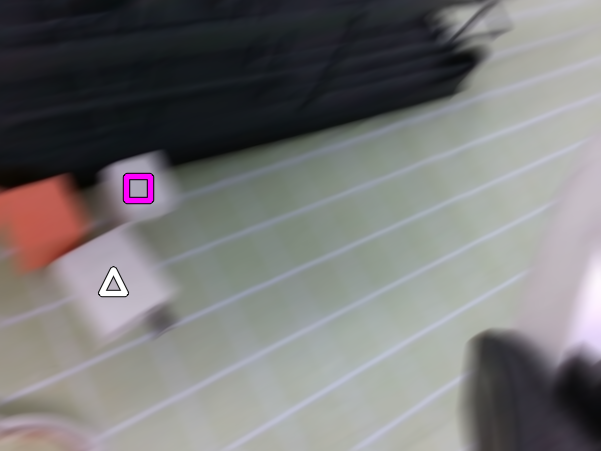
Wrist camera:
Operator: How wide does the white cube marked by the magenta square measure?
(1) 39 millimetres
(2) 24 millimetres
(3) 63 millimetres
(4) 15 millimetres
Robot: 1
